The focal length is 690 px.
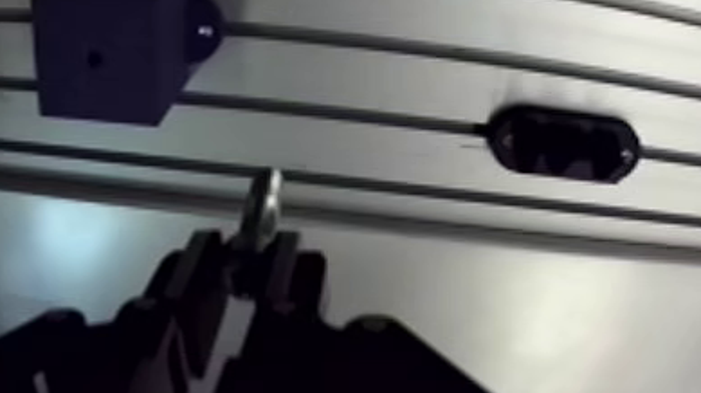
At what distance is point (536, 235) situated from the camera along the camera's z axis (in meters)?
0.483

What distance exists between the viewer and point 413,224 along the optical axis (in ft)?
1.578

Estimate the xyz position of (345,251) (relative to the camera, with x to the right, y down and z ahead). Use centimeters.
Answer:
(-0.4, 3.8, 48.4)

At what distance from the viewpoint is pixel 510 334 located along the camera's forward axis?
1.708 feet

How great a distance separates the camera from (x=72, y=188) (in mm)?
474

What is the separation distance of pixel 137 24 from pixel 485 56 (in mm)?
212

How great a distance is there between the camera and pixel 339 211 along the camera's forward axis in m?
0.479

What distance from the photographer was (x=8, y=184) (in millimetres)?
470

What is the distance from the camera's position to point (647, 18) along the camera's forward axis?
394 mm

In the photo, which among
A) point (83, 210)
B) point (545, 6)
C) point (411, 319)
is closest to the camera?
point (545, 6)

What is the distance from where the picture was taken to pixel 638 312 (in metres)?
0.505

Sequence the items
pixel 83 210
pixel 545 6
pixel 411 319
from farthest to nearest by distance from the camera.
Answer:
pixel 411 319
pixel 83 210
pixel 545 6

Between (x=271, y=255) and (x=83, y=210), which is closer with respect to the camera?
(x=271, y=255)

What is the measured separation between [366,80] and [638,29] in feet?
0.578

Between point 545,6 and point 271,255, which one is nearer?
point 271,255

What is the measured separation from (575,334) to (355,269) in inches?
7.26

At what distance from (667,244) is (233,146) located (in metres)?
0.326

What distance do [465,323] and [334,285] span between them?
10.6cm

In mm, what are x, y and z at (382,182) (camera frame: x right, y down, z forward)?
(22, -9, 474)

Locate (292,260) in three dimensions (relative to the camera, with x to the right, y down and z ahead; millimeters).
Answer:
(-13, 15, 157)

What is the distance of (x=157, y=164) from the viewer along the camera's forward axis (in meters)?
0.470

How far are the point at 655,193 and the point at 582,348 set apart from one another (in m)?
0.144

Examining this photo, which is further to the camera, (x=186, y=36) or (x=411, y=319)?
(x=411, y=319)
